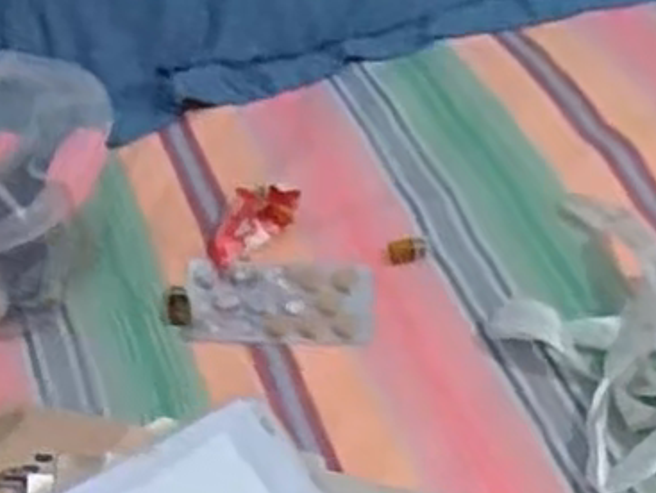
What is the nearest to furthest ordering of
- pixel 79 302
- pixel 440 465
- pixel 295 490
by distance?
pixel 295 490 → pixel 440 465 → pixel 79 302

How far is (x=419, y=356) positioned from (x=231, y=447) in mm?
281

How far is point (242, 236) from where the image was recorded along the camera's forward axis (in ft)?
2.468

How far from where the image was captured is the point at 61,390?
0.683m

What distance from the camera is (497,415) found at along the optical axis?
2.166 feet

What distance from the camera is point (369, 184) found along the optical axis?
2.606 feet

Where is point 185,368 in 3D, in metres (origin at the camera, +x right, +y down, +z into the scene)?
(-0.080, 0.068, 0.690)

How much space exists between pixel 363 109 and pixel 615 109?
170 mm

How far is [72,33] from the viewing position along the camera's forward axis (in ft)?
2.769

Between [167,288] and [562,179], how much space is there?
0.825 ft

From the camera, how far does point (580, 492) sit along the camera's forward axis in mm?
623

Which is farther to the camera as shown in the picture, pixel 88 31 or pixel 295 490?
pixel 88 31

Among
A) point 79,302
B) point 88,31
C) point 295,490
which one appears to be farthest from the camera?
point 88,31

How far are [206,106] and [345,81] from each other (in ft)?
0.331

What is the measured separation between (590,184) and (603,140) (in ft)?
0.182

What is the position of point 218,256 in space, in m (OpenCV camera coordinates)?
(-0.066, 0.006, 0.747)

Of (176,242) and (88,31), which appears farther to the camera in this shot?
(88,31)

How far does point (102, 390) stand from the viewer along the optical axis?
682 mm

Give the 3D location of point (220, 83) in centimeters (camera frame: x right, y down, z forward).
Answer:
(-7.5, -11.4, 87.1)

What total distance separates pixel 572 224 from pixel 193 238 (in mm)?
230

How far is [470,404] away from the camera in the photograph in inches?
26.29

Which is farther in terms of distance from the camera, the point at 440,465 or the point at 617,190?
the point at 617,190

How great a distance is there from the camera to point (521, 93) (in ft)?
2.764
